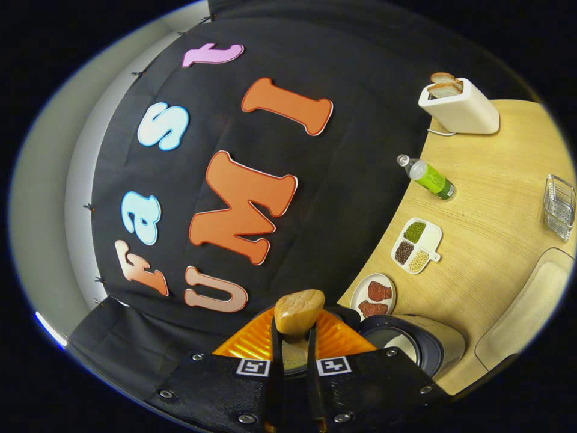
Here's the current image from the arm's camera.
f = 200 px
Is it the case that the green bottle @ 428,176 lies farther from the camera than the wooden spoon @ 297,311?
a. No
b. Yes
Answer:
b
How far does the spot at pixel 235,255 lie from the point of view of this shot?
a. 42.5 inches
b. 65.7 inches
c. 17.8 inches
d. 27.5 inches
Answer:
d
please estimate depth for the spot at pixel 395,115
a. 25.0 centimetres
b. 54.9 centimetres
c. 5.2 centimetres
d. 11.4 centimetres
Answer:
b
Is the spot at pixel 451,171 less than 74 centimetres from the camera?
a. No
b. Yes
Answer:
b
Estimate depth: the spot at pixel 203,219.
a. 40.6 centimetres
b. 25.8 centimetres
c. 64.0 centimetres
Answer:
c
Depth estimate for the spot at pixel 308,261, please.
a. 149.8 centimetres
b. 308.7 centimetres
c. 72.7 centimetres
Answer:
c
